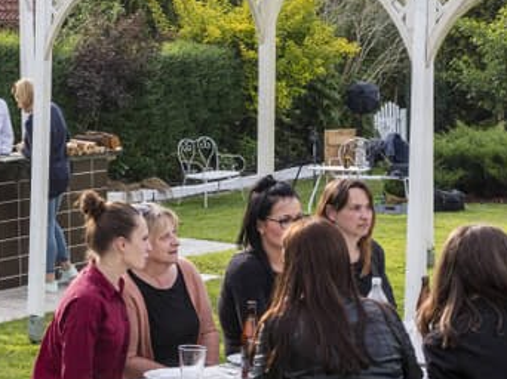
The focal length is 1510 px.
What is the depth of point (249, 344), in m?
5.340
